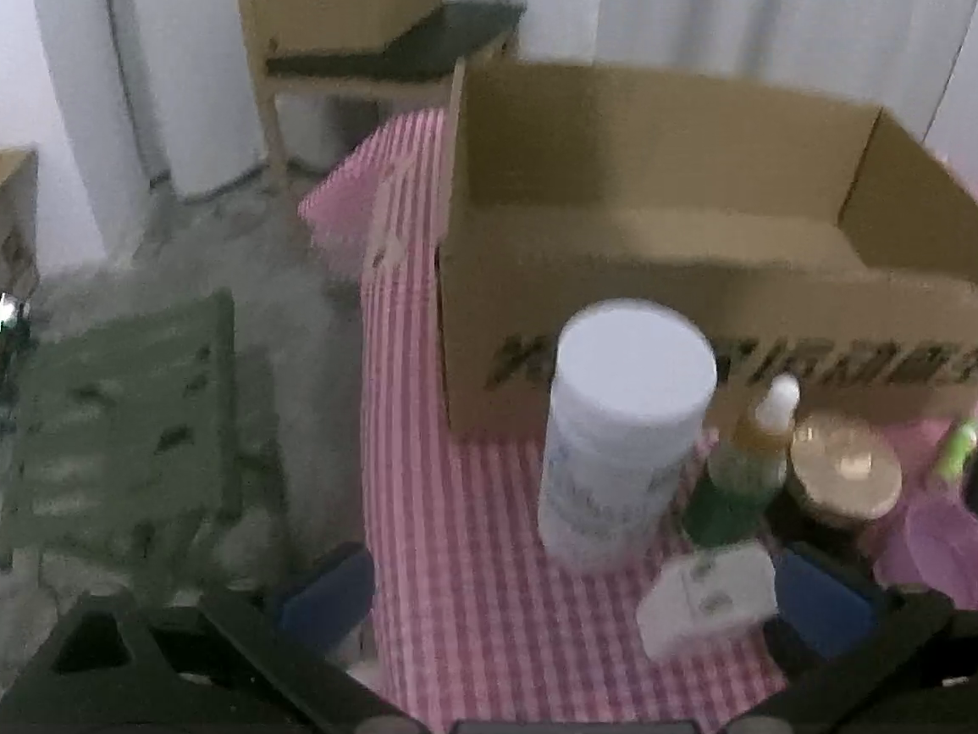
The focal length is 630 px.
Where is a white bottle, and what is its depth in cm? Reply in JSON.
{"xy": [633, 386], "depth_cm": 19.4}
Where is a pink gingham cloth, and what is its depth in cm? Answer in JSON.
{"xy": [483, 631], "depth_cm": 24.2}
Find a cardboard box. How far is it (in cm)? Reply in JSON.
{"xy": [792, 221], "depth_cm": 47.0}
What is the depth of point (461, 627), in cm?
24.2
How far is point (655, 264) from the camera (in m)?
0.229
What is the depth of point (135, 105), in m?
1.077
